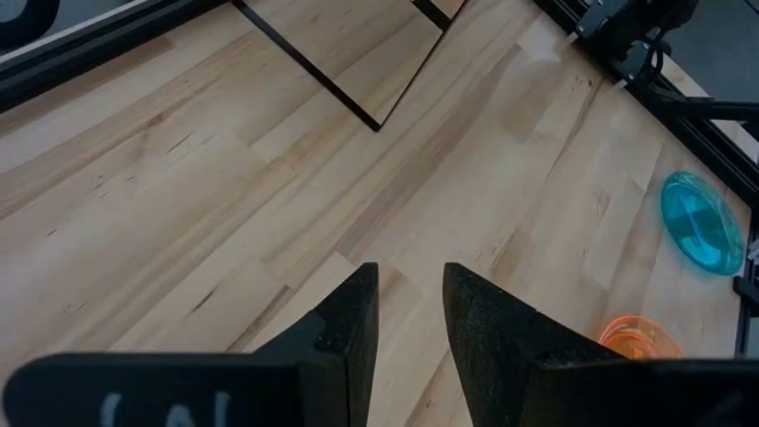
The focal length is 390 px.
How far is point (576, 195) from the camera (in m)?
0.482
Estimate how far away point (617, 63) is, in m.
0.592
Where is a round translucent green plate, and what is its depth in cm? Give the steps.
Location: (700, 218)
Edge pixels: (668, 176), (735, 272)
Apparent size = sqrt((735 - 668)^2 + (272 - 176)^2) = 117 px
Physical size: about 15.7 cm
Distance = focal length * physical size / apparent size = 390 * 15.7 / 117 = 52.3 cm
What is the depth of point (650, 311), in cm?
45.9
